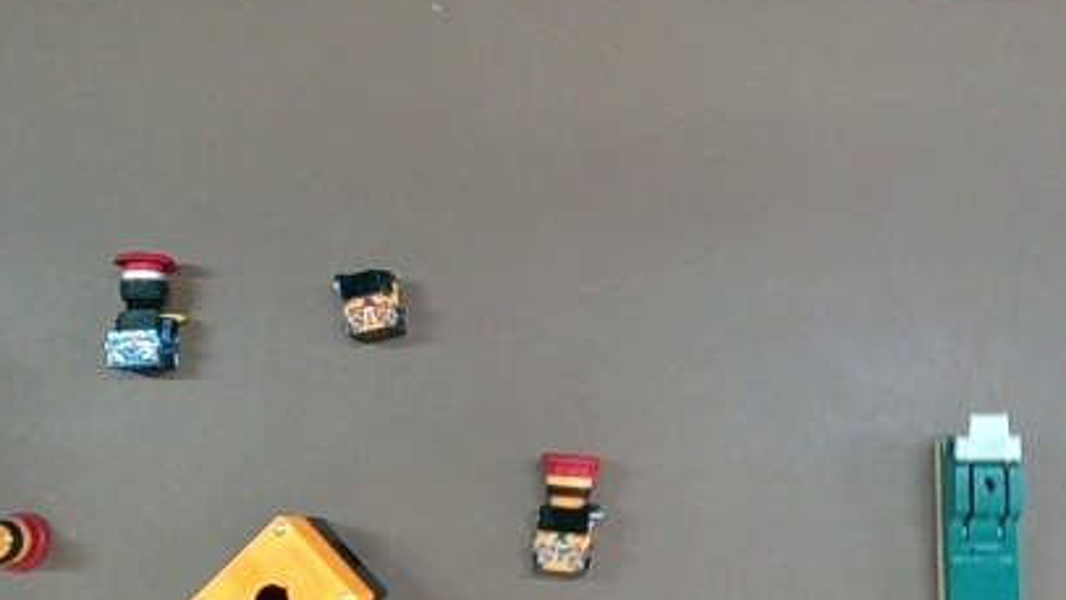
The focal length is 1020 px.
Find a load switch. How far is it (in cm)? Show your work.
Location: (986, 530)
Endpoints: (936, 529), (1020, 529)
Size in the image = 1020 − 936 = 84 px
Actual size ≈ 5.0 cm
Depth = focal length × actual size / size in the image = 1020 × 5.0 / 84 = 60.7 cm
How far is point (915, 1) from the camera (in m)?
0.726
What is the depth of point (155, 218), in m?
0.715
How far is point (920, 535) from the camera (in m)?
0.654
